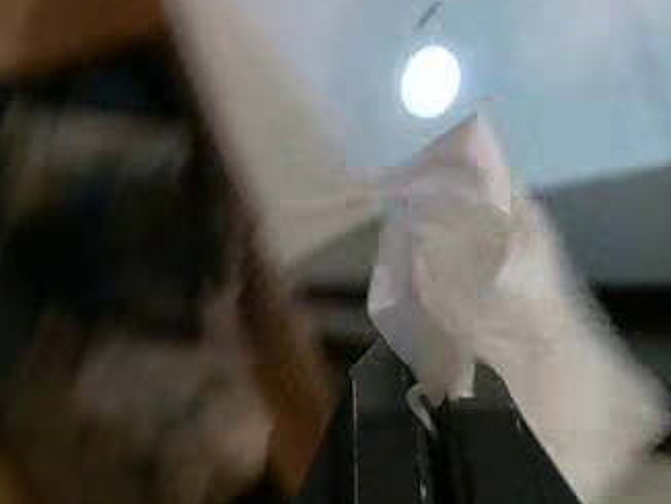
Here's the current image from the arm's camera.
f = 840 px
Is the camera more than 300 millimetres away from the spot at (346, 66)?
Yes
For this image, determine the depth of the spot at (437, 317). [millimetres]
About 90 millimetres from the camera.
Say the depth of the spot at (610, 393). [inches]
Looks like 5.2 inches.
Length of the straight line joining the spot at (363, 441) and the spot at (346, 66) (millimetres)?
Estimated: 727 millimetres.
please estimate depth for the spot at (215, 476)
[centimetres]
57.0 centimetres or so.
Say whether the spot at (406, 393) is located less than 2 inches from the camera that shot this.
No
